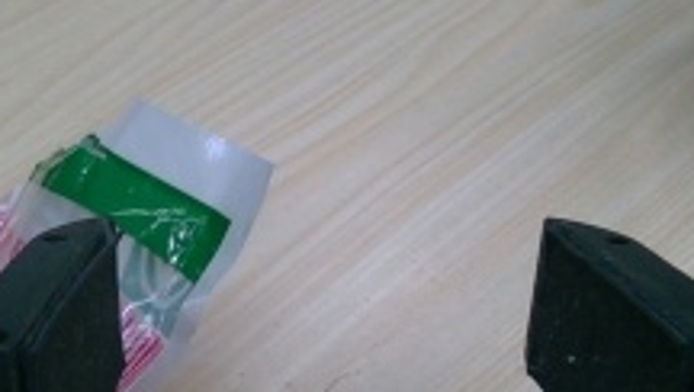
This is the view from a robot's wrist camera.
The distance from the camera to point column 403, row 294 is 21.4 centimetres.
For point column 316, row 194 versus point column 451, row 383, closer to the camera is point column 451, row 383.
The z-distance from the camera to point column 355, row 27 is 30.5 centimetres.
The segment joining point column 660, row 204 and point column 332, row 351 has a length of 11.9 centimetres.
